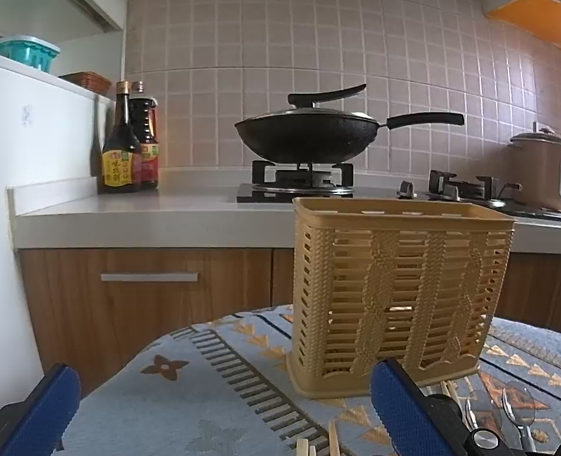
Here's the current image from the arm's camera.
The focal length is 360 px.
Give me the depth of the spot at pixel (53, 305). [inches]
In this image, the depth of the spot at pixel (53, 305) is roughly 18.9 inches.

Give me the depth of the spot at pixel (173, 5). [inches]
In this image, the depth of the spot at pixel (173, 5) is roughly 37.1 inches.

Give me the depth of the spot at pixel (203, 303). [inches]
In this image, the depth of the spot at pixel (203, 303) is roughly 19.8 inches.

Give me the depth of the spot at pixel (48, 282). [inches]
In this image, the depth of the spot at pixel (48, 282) is roughly 18.6 inches.

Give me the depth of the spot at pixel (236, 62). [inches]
In this image, the depth of the spot at pixel (236, 62) is roughly 39.3 inches.

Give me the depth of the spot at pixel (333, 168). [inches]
In this image, the depth of the spot at pixel (333, 168) is roughly 32.0 inches.

